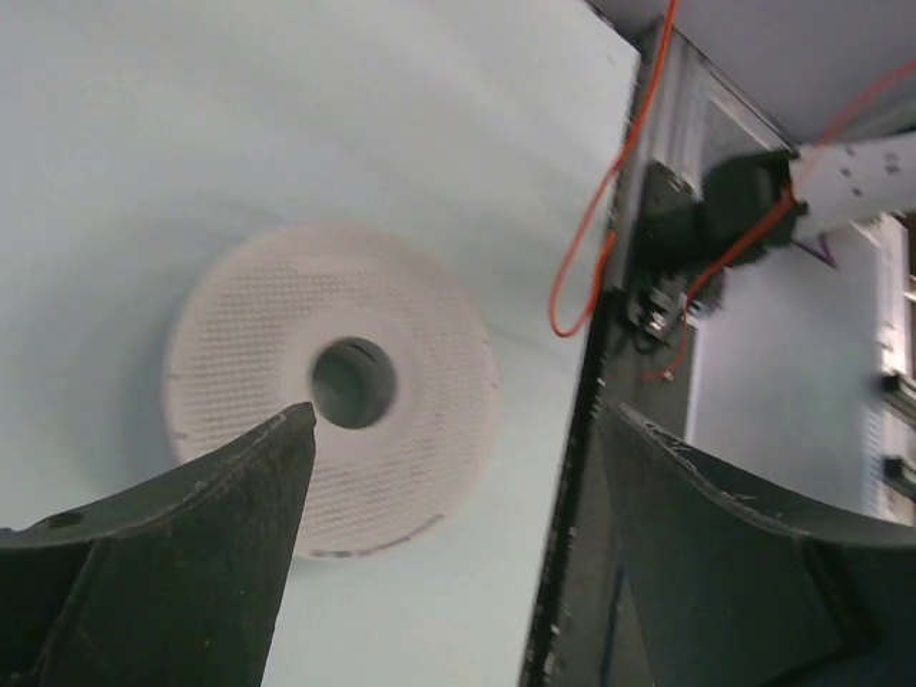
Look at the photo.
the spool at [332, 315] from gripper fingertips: 19.7 cm.
